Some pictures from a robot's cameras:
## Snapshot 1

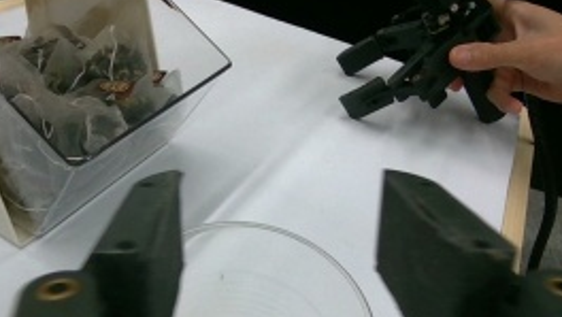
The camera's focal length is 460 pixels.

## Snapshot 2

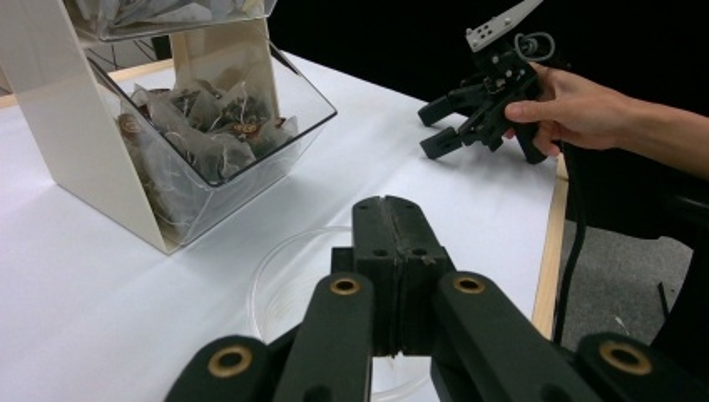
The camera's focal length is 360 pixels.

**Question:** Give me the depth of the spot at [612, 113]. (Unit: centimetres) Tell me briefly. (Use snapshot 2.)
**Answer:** Somewhere near 32.8cm.

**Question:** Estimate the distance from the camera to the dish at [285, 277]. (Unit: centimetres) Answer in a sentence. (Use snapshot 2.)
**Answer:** Its depth is about 24.6cm.

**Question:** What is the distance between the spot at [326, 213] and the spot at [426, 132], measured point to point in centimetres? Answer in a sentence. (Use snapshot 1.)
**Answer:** That's roughly 15.4cm.

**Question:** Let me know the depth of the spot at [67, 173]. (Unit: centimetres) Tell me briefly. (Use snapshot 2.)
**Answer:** Depth: 25.8cm.

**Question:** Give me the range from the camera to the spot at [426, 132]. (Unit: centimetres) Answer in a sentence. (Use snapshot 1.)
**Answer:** It's roughly 40.9cm from the lens.

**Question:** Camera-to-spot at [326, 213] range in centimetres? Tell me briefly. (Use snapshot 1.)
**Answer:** 30.3cm from the camera.

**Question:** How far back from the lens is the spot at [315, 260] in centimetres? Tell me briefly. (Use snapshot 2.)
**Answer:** Looks like 26.2cm.

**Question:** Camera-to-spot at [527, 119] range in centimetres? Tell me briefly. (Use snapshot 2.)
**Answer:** Roughly 34.6cm.

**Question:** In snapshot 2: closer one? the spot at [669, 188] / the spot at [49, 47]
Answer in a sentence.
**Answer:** Pretty sure it's the spot at [49, 47].

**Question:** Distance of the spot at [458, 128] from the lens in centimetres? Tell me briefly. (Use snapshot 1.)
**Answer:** 42.5cm or so.

